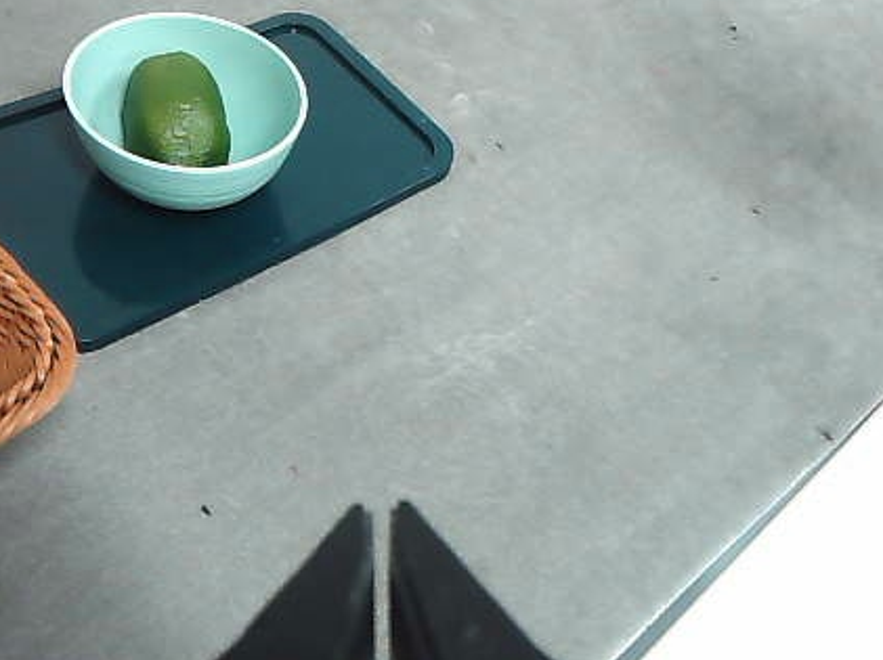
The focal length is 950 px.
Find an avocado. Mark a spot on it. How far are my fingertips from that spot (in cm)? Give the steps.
Where the fingertips would meet: pixel (390, 531), depth ~ 12.3 cm
Avocado: pixel (173, 118), depth ~ 47.6 cm
Forward = object depth - fingertip depth = 47.6 - 12.3 = 35.3 cm
Right of the fingertips ~ -10.6 cm
Down from the fingertips ~ -12.2 cm
Total distance = sqrt(forward**2 + right**2 + down**2) = sqrt(35.3**2 + (-10.6)**2 + (-12.2)**2) = 38.8 cm
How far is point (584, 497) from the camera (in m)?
0.45
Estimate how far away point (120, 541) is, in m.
0.39
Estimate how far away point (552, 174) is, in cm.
58.3
